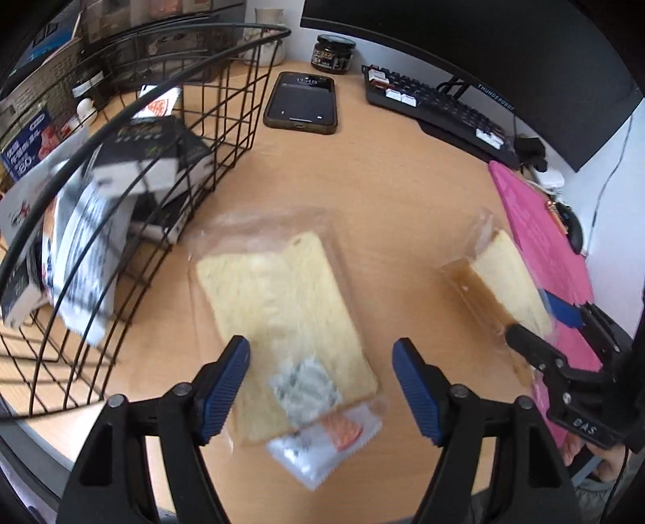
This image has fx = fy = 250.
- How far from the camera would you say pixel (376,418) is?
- About 0.135 m
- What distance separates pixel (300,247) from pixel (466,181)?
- About 0.243 m
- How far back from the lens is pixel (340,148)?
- About 0.224 m
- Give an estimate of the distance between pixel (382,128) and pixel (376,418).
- About 0.299 m
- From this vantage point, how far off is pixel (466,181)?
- About 0.255 m
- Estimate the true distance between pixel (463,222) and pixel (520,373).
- About 0.165 m
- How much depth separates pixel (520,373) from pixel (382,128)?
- About 0.096 m
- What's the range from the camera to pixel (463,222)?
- About 0.222 m
